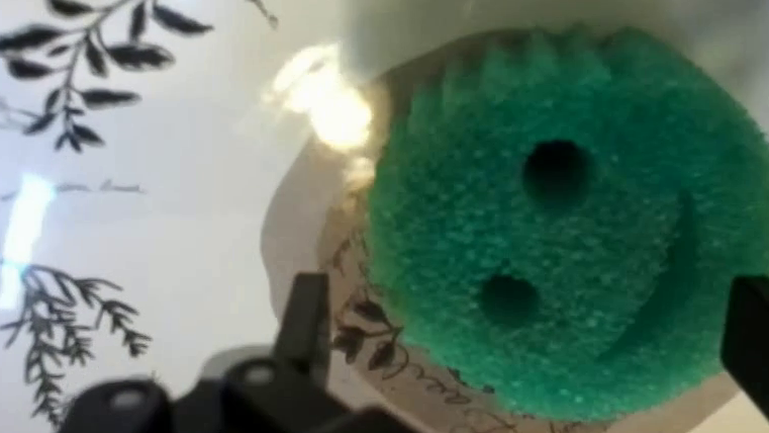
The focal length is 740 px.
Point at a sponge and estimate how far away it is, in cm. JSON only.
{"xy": [603, 153], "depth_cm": 15.9}
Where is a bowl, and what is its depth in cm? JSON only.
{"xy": [96, 81], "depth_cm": 19.5}
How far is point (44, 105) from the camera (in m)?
0.19
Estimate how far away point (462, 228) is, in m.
0.17
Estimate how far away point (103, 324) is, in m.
0.23
